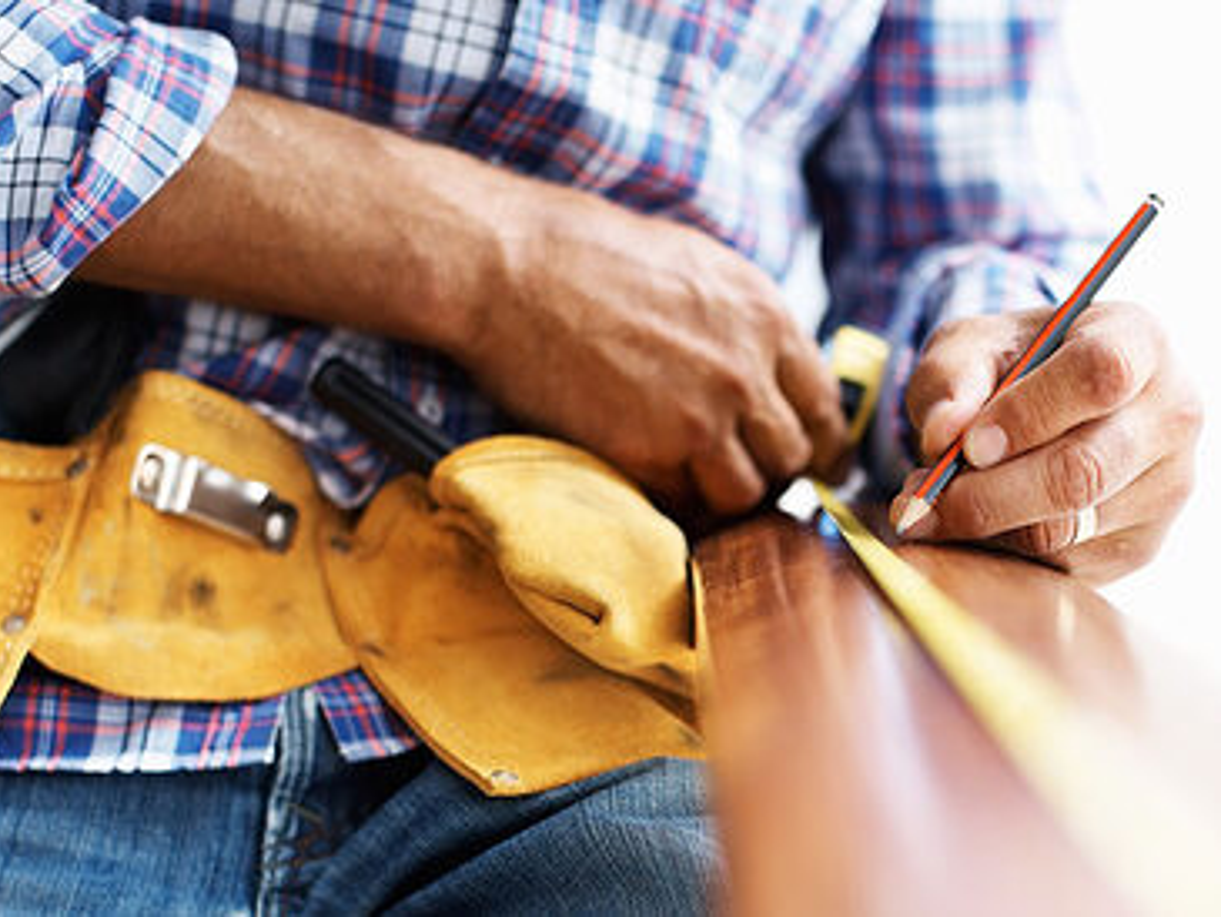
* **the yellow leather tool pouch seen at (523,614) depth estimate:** 0.677 m
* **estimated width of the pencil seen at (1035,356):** 0.007 m
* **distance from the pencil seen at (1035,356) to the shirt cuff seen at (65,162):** 0.339 m
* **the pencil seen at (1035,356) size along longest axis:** 0.152 m
